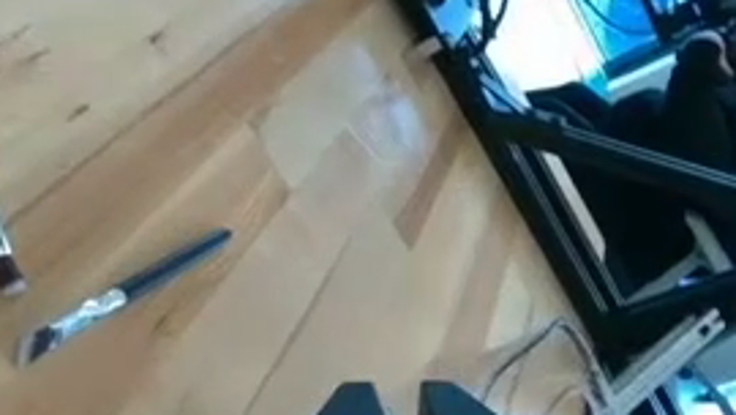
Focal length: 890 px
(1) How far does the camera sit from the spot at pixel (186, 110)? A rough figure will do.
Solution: 42 centimeters
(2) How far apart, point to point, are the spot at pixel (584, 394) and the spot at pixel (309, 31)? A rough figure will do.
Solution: 38 centimeters
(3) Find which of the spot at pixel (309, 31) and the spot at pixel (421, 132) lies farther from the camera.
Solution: the spot at pixel (421, 132)
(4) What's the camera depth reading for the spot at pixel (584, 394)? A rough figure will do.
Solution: 73 centimeters
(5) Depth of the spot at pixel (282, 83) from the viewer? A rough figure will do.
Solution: 50 centimeters
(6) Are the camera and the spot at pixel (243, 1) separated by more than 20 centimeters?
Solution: yes
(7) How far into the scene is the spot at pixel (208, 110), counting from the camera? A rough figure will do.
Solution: 43 centimeters
